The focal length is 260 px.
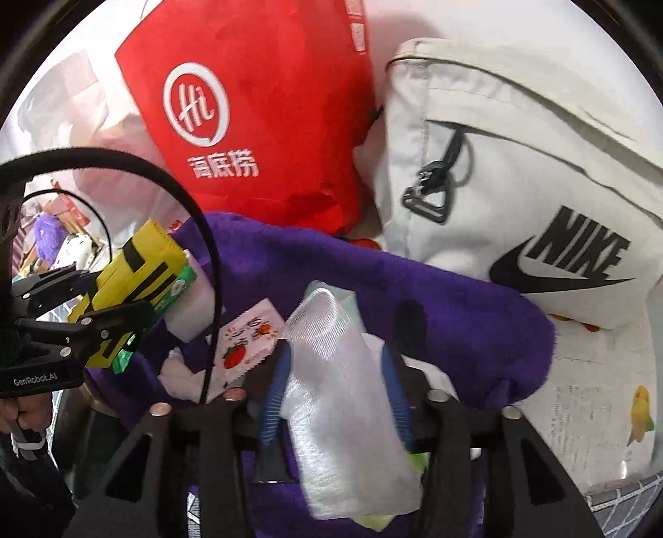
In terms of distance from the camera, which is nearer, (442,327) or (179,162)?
(442,327)

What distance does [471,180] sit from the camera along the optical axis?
13.1 centimetres

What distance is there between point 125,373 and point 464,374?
29.4 centimetres

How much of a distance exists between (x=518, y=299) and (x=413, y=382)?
115 millimetres

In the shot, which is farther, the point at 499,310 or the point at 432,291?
the point at 432,291

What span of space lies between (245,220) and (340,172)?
10.7 cm

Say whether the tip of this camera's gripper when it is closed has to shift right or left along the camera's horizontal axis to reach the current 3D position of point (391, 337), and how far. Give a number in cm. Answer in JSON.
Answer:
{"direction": "right", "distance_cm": 3.9}

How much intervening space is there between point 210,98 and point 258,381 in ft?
0.656

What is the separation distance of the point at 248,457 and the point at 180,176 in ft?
0.973

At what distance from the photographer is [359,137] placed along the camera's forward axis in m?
0.194

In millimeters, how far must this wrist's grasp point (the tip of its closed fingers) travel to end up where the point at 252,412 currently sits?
64

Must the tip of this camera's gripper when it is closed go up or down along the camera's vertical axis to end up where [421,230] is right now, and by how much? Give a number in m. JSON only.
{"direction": "up", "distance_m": 0.071}

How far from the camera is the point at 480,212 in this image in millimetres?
136

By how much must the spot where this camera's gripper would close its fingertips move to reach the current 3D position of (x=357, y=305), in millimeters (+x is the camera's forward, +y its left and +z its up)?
(68, -15, 18)

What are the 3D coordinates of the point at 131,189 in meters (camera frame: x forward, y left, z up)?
(0.235, 0.267, 0.120)

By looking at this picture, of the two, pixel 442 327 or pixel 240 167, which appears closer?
pixel 442 327

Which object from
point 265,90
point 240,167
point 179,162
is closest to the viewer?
point 265,90

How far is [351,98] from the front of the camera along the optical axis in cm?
16.2

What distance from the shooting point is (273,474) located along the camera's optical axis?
12.9cm

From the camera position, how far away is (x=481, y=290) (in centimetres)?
15.6

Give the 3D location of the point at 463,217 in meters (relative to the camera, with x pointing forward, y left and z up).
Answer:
(0.143, -0.079, 0.040)

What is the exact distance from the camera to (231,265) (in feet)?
0.787

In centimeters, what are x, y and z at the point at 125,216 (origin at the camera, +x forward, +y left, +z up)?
(24.8, 28.6, 8.8)

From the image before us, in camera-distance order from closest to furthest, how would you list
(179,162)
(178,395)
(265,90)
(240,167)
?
1. (265,90)
2. (178,395)
3. (240,167)
4. (179,162)

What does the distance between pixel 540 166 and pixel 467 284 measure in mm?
96

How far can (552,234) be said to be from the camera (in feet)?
0.381

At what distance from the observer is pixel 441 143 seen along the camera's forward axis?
0.134 meters
